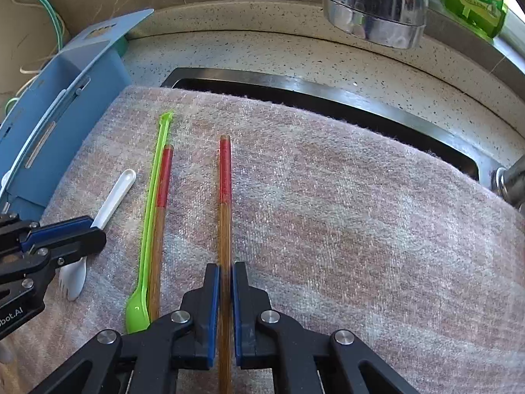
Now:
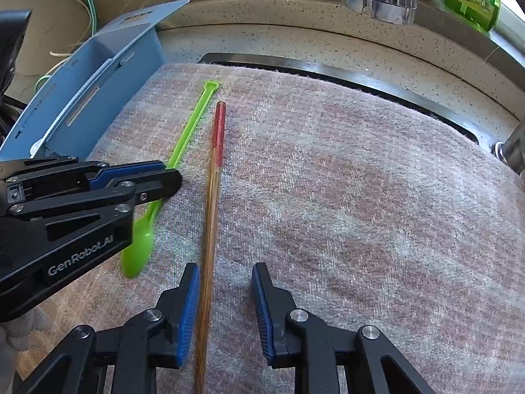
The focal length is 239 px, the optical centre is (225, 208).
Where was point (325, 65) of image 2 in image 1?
[306, 81]
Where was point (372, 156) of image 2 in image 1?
[352, 215]
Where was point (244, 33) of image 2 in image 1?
[217, 42]
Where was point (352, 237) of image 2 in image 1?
[317, 317]
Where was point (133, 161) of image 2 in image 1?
[91, 210]
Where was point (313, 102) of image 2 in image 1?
[285, 140]
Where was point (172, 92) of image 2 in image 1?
[131, 125]
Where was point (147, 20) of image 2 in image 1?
[108, 36]
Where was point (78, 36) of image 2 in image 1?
[51, 47]
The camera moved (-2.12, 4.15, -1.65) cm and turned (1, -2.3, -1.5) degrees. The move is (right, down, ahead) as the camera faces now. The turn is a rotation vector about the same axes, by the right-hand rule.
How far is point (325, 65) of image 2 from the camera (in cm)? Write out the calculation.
In image 1: (306, 81)
Lens distortion: too large to triangulate
Depth by eye ~ 21.4 cm
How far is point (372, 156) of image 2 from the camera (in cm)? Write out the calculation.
In image 1: (352, 215)
Lens distortion: too large to triangulate
Depth by eye ~ 13.1 cm
